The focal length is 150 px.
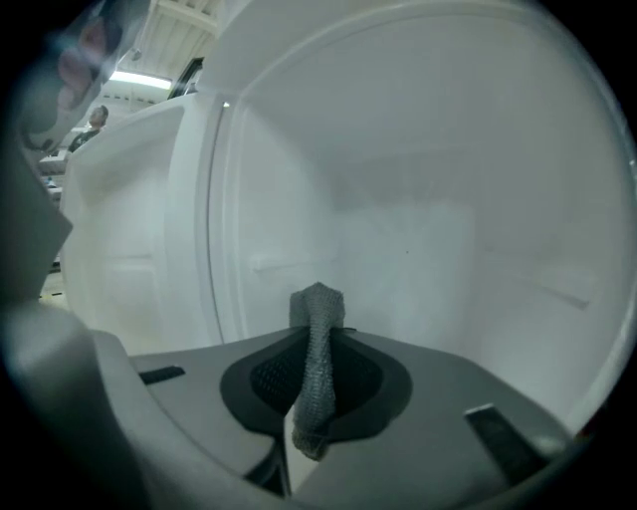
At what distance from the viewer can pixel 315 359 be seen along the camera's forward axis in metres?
0.09

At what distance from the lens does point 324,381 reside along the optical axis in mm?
80

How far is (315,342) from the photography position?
0.09 m

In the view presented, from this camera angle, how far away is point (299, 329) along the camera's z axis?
0.306 feet

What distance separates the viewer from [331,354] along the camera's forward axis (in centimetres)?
8.6

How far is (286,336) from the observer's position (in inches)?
3.23

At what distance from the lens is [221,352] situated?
57 mm

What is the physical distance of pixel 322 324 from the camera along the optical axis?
0.10 metres
